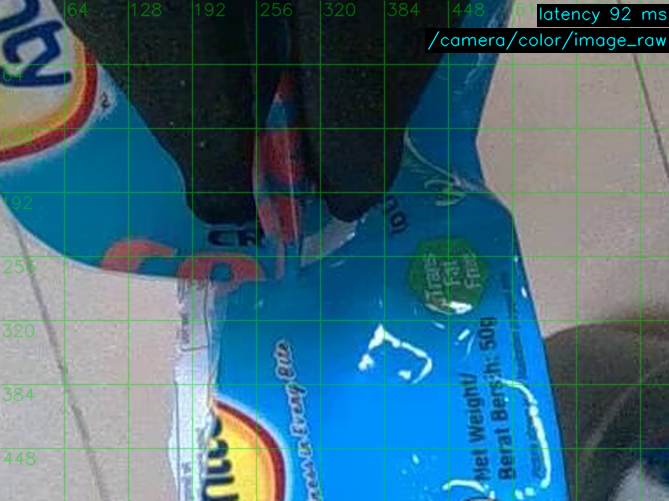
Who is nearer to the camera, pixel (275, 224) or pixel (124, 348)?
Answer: Pixel (275, 224)
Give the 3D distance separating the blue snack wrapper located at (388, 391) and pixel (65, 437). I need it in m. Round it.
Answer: Approx. 0.56 m
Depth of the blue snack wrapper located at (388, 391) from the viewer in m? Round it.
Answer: Approx. 0.11 m
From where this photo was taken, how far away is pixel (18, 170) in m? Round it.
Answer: Approx. 0.10 m
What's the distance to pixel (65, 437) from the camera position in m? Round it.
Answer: Approx. 0.60 m
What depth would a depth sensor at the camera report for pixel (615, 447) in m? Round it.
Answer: Approx. 0.40 m
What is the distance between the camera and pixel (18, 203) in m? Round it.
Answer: Approx. 0.10 m
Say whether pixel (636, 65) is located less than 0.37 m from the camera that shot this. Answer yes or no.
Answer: No
